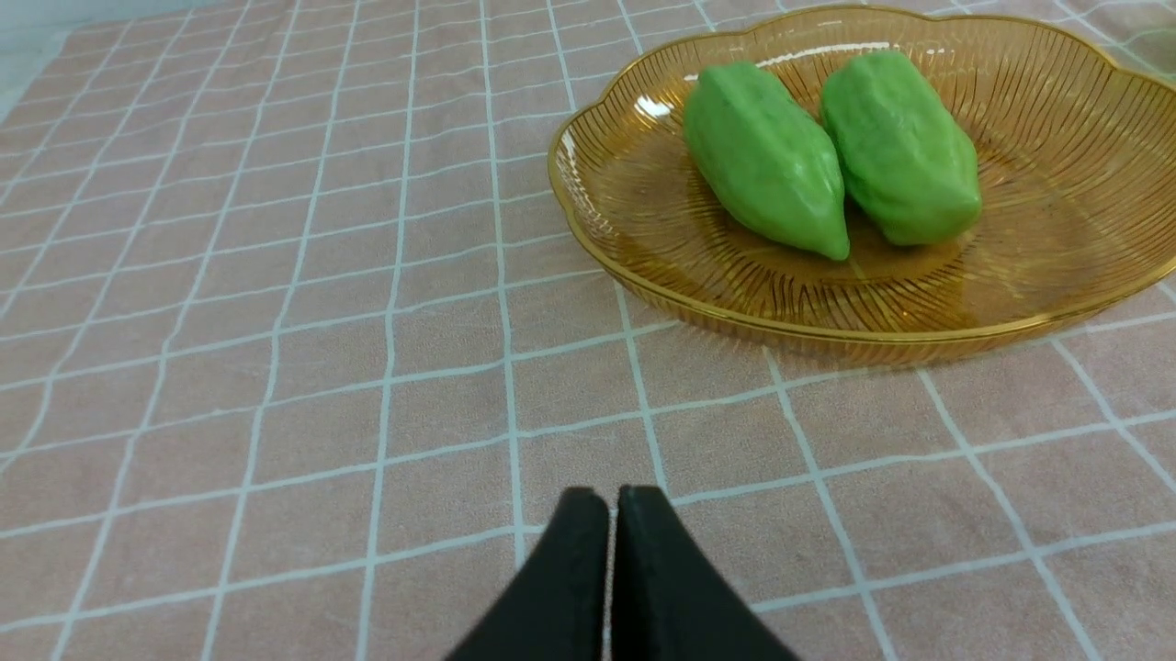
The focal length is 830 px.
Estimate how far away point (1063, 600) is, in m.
0.213
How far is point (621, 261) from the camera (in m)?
0.320
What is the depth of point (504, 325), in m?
0.323
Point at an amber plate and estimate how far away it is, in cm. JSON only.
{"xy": [1068, 117], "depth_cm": 33.8}
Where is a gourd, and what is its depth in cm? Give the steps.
Pixel: (757, 140)
Edge pixels: (724, 206), (819, 126)
Span in the image = sqrt((819 - 724)^2 + (206 - 126)^2) = 124 px
Actual span ≈ 4.5 cm
Depth = focal length * actual span / span in the image = 830 * 4.5 / 124 = 30.1 cm
